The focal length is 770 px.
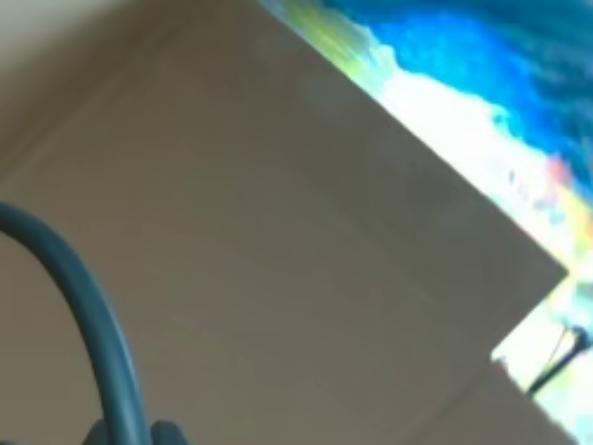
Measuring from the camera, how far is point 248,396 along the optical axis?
103.9 centimetres

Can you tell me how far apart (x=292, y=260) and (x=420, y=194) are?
0.19 m

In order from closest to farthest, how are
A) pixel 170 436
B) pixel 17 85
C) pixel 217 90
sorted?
pixel 170 436 < pixel 17 85 < pixel 217 90

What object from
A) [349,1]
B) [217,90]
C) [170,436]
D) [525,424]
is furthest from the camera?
[349,1]

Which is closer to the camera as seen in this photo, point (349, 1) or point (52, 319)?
point (52, 319)

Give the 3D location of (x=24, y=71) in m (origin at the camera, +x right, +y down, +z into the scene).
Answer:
(-0.352, -0.196, 0.942)

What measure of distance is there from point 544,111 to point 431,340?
6.355 ft

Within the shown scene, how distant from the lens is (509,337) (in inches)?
40.94

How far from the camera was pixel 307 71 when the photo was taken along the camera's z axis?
43.15 inches

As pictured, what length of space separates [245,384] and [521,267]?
0.39 metres

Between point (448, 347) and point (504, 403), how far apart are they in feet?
0.31

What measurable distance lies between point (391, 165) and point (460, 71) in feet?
6.08

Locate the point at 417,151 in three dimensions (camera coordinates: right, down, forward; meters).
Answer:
(0.157, -0.096, 1.074)

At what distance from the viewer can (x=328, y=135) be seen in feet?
3.55

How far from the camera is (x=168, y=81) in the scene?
1.10 metres

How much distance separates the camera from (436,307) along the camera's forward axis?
3.435 feet

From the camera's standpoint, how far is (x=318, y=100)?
3.576 ft

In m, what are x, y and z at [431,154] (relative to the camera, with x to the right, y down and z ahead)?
(0.175, -0.092, 1.073)

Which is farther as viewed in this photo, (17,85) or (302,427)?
(302,427)

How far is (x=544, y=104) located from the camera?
9.144ft

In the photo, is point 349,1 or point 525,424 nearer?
point 525,424

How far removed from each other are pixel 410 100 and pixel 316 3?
1.629ft

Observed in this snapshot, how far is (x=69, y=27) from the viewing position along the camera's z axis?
954mm
